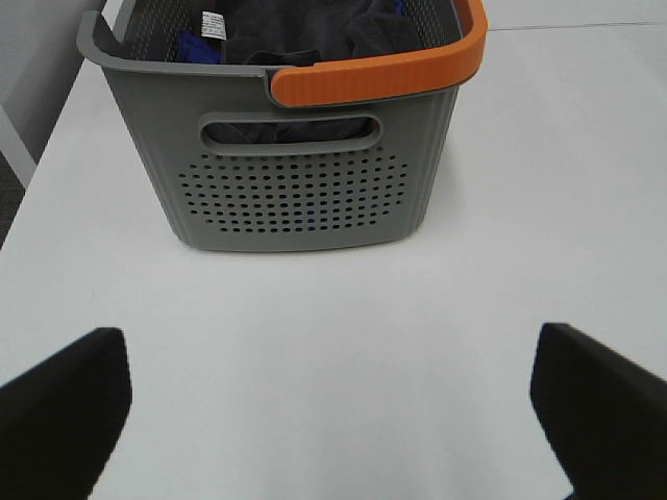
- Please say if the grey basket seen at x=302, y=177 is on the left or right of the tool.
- I'd say left.
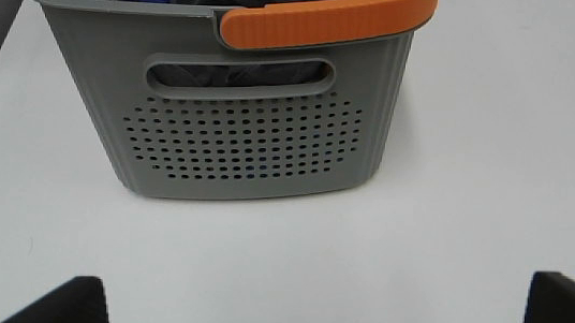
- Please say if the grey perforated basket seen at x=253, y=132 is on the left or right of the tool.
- I'd say left.
